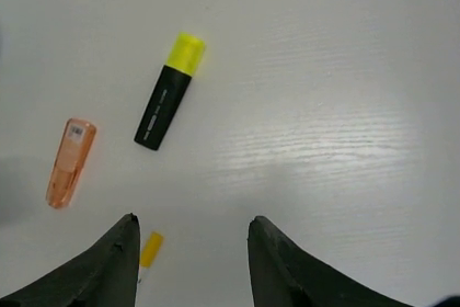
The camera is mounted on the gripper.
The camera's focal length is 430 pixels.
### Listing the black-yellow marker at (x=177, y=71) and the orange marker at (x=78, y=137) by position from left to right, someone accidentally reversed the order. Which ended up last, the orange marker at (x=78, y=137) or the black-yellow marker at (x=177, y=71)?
the orange marker

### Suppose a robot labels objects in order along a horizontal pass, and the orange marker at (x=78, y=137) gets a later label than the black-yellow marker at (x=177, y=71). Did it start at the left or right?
right

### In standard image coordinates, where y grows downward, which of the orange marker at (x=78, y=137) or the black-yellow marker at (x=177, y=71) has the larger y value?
the orange marker

